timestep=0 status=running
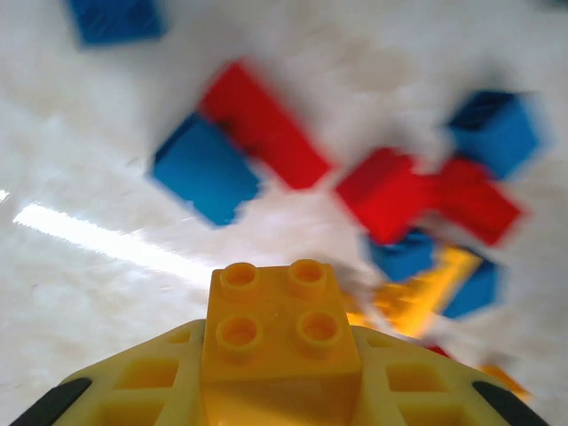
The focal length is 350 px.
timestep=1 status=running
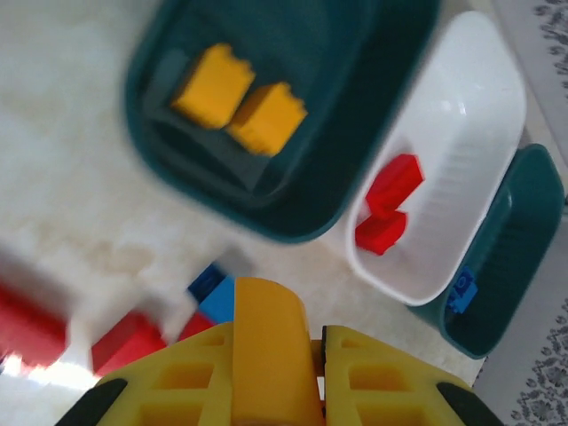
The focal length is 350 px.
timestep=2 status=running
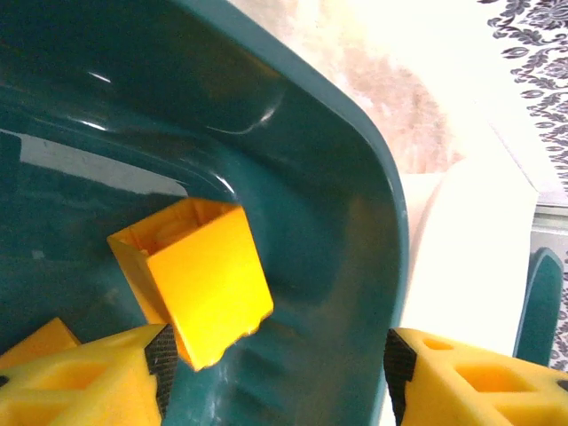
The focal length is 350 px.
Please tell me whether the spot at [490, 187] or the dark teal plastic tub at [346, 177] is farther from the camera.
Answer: spot at [490, 187]
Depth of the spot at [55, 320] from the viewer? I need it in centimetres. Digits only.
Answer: 9.9
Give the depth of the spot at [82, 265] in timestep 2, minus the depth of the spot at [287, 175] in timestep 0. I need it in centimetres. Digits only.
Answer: -5.2
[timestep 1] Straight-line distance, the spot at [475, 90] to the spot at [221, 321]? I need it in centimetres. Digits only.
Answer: 34.4
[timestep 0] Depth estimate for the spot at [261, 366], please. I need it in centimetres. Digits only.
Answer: 6.1
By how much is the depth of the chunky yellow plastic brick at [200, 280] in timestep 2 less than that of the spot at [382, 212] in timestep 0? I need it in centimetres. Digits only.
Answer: 8.1
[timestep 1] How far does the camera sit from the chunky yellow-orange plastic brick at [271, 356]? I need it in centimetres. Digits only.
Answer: 6.5
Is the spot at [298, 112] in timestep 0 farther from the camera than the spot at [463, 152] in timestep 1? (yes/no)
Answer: no
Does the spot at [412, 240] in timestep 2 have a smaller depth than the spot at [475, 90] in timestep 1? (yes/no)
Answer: yes
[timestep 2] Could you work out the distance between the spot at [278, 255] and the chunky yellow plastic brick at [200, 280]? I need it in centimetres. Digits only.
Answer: 4.4
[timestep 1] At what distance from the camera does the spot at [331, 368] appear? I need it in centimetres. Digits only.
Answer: 6.6
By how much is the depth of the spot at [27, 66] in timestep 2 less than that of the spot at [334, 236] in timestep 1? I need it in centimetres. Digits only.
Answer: 20.4
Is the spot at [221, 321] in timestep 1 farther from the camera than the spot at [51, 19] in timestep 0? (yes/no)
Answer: yes
